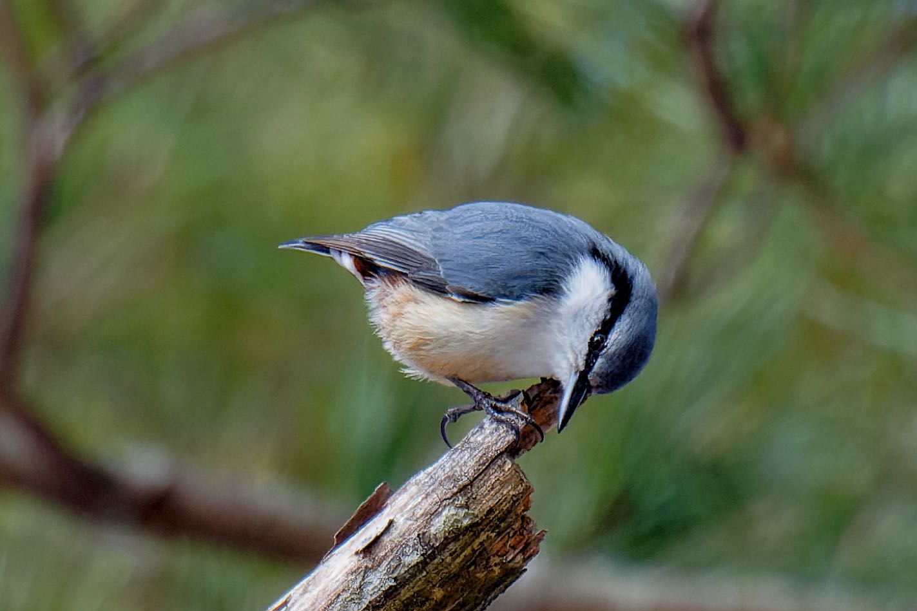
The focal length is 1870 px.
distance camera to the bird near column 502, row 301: 50.5 cm
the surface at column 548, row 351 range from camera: 49.0 cm
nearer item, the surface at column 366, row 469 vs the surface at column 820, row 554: the surface at column 366, row 469
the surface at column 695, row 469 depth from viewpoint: 59.9 cm
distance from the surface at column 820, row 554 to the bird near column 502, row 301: 21.2 cm
